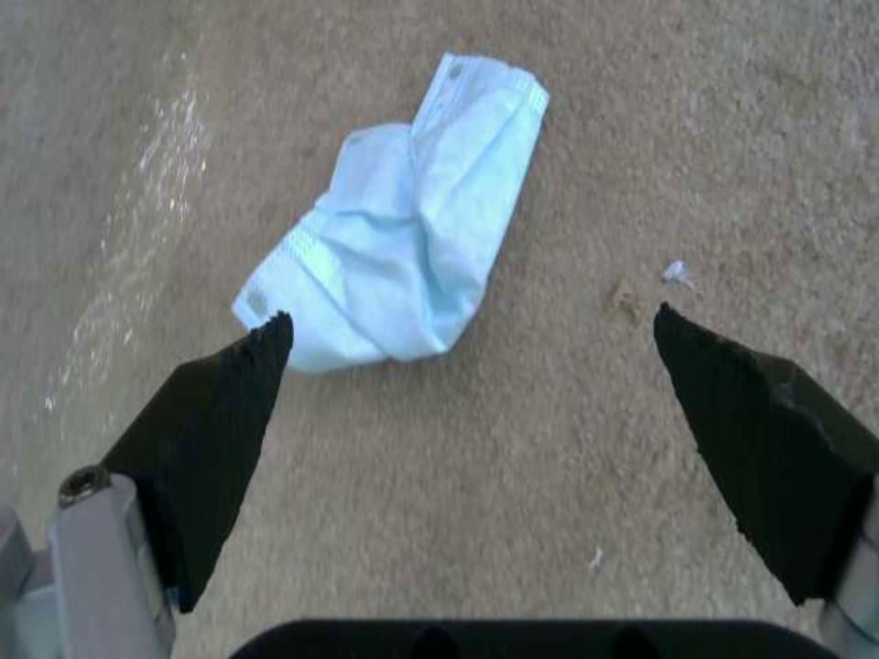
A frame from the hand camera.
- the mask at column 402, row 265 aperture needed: 78 mm
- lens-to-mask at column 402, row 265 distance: 168 mm
